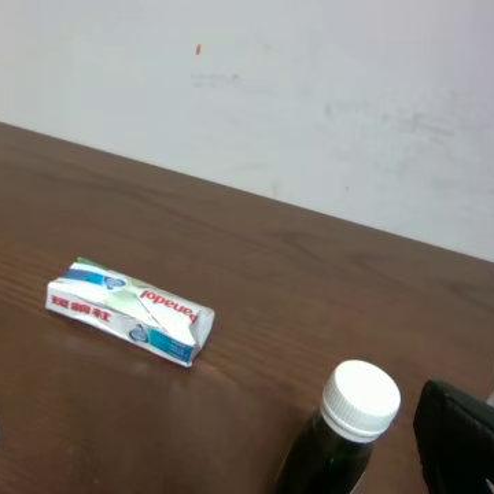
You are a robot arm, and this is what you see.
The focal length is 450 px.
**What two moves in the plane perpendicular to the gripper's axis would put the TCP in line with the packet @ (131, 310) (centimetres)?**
4.6 cm to the left, 11.1 cm down

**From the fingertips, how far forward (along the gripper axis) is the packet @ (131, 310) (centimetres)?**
20.0 cm

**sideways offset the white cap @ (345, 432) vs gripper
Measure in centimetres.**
6.3 cm to the right

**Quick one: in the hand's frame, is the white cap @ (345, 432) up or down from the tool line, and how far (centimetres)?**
7.7 cm down

